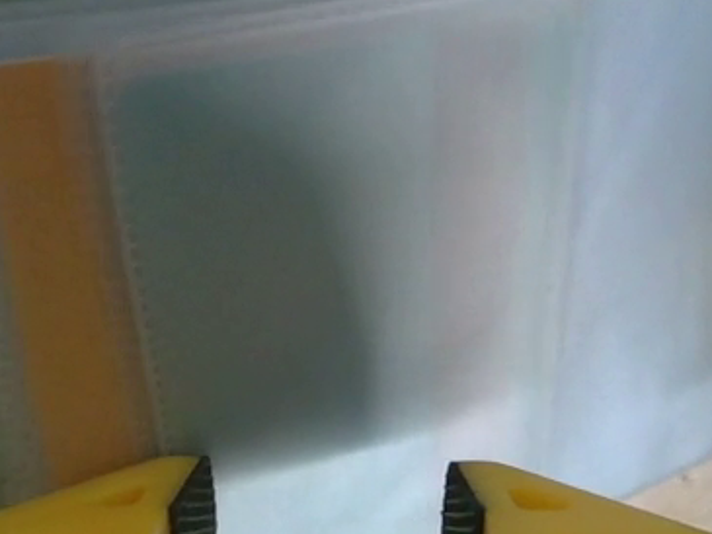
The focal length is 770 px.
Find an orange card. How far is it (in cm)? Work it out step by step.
Location: (43, 289)
Endpoints: (8, 281), (117, 260)
Span in pixels = √((117 − 8)² + (281 − 260)²) = 111 px
True span ≈ 1.1 cm
Depth = focal length × true span / span in pixels = 770 × 1.1 / 111 = 7.6 cm
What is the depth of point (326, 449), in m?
0.103
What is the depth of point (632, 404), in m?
0.134
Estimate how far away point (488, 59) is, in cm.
9.5
